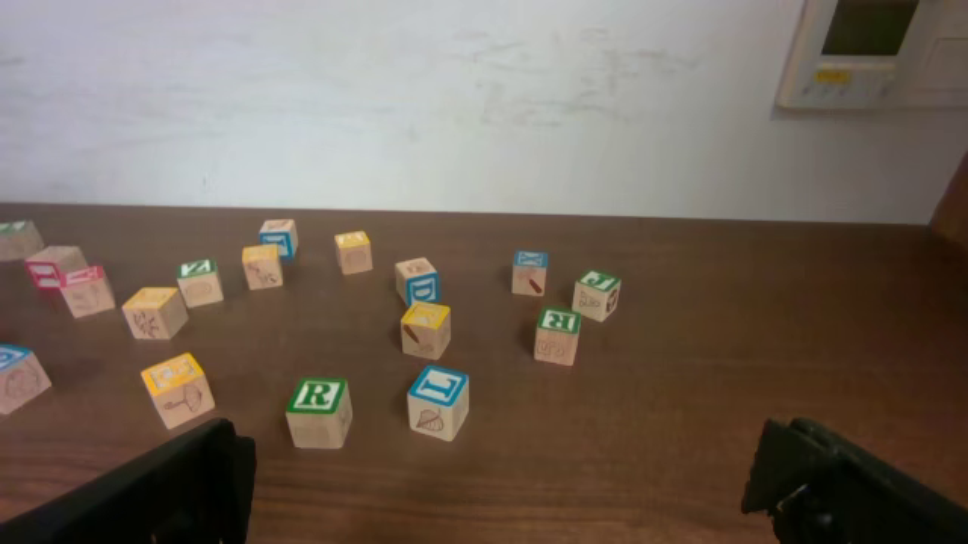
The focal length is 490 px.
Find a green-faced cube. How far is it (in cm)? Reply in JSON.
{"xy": [321, 408], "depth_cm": 29.4}
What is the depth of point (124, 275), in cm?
48.8
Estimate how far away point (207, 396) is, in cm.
33.0
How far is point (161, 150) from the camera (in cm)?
60.7
